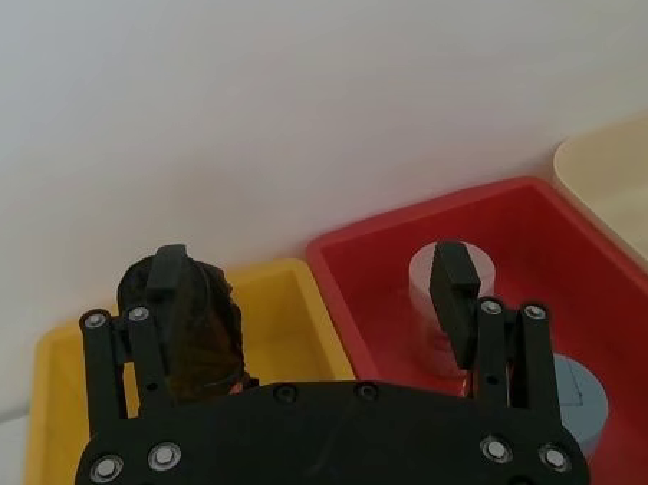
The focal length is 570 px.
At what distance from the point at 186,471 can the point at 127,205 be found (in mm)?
242

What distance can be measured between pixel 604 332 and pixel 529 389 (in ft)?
0.91

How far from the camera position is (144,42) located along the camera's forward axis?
276mm

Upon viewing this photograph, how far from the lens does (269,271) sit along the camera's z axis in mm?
381

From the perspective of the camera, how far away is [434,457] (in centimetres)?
11.0

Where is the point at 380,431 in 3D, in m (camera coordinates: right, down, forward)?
(0.011, 0.037, 0.115)

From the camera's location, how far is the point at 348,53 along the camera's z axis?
32.6 centimetres

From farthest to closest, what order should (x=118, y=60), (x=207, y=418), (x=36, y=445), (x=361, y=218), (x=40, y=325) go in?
1. (x=361, y=218)
2. (x=40, y=325)
3. (x=36, y=445)
4. (x=118, y=60)
5. (x=207, y=418)

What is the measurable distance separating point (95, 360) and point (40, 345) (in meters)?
0.25

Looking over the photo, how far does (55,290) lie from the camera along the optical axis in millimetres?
342

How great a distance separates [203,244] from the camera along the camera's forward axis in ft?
1.19

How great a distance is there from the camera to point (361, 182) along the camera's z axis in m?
0.39

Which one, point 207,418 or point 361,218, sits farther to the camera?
point 361,218

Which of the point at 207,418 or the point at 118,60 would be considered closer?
the point at 207,418

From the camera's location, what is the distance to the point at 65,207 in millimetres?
309

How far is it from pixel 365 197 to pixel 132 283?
0.641 feet

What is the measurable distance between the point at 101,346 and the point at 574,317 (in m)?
0.35

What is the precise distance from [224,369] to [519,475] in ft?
0.57

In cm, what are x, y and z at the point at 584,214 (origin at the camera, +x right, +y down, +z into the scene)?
(17.3, -1.9, 38.3)

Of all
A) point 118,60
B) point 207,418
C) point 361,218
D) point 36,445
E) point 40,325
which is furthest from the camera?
point 361,218

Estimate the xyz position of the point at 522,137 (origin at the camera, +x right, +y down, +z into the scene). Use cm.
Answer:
(14.6, -7.8, 42.2)

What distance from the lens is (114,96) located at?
0.28 meters
